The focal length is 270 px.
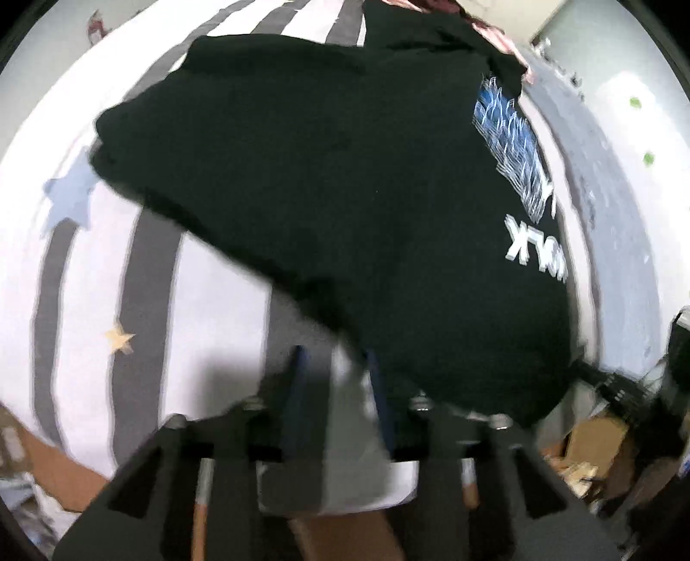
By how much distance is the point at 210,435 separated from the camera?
62mm

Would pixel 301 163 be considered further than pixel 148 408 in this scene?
Yes

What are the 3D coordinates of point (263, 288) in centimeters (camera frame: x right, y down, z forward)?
(-3.8, 0.4, 13.5)

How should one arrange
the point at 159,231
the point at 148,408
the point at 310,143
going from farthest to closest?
the point at 310,143 → the point at 159,231 → the point at 148,408

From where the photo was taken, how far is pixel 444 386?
14.4cm

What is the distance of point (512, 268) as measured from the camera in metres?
0.17

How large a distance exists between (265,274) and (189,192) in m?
0.07

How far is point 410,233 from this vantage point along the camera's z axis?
153 millimetres

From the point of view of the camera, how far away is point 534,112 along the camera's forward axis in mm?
301

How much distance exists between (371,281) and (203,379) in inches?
4.11

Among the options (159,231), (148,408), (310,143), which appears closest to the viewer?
(148,408)

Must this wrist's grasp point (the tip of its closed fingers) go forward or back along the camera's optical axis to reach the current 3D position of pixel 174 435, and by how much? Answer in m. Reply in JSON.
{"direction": "back", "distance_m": 0.071}

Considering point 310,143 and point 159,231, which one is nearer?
point 159,231

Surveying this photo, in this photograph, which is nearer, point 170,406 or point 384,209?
point 170,406

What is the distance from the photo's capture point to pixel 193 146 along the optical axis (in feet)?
0.45

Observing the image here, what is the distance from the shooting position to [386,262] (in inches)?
5.76

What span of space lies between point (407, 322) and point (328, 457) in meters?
0.09

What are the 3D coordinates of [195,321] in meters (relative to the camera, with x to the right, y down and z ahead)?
(-0.074, 0.021, 0.124)

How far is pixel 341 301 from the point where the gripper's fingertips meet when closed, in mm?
26

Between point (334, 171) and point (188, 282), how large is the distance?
0.347 feet

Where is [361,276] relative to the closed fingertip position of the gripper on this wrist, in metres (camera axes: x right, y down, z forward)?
(0.014, -0.037, 0.012)

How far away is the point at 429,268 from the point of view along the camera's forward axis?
152 mm

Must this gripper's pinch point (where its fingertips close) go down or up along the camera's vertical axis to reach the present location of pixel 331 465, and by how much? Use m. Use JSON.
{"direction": "down", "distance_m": 0.066}

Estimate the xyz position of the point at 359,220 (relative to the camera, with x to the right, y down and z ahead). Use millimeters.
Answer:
(13, -35, 148)

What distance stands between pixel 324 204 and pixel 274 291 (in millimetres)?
56

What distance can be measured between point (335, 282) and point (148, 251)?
0.11 m

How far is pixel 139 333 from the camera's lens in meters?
0.11
